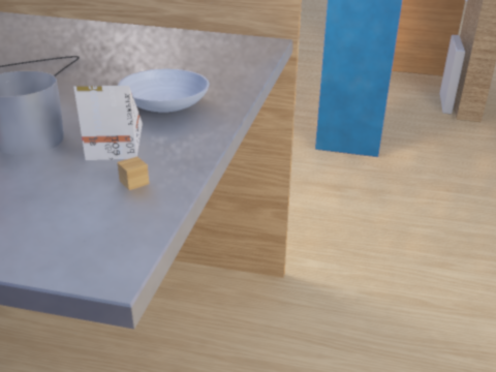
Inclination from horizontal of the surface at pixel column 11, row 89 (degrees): 89
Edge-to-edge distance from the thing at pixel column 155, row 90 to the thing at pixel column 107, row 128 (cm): 2.5
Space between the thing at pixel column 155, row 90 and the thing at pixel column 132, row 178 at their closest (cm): 15.3
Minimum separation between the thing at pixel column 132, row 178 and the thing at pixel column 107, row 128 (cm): 4.3
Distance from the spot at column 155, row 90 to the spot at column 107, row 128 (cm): 22.4
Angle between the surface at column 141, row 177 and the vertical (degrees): 0
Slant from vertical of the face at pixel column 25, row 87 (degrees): 1
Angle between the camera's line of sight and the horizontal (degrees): 31
